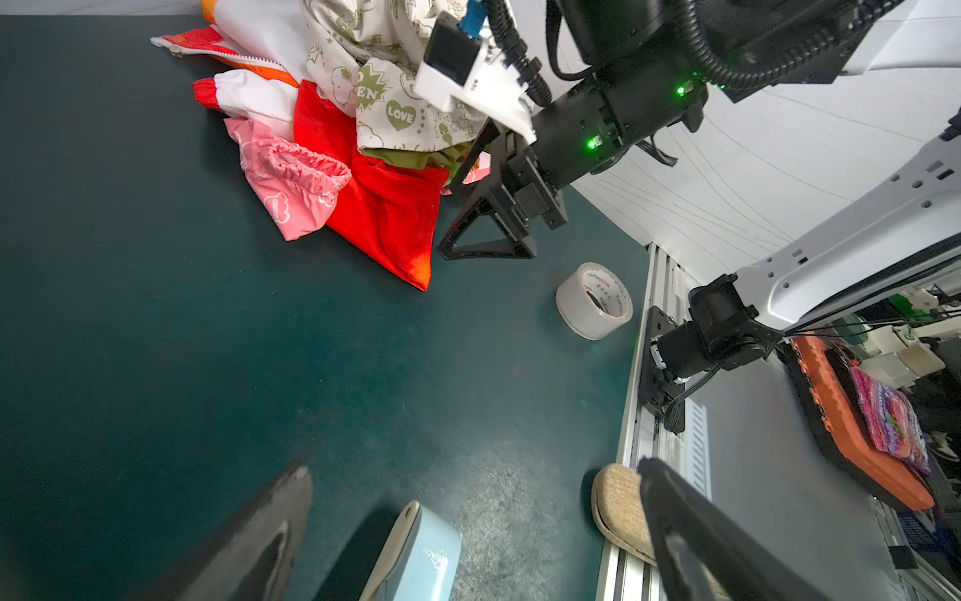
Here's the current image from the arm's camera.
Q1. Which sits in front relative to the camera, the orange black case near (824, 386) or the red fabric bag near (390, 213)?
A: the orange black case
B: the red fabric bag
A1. B

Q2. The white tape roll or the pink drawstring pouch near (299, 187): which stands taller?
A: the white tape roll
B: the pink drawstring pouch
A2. B

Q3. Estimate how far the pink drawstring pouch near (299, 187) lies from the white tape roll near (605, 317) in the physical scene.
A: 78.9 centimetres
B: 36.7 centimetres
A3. B

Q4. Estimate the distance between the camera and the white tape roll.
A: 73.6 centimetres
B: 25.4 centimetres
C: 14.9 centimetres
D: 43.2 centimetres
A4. D

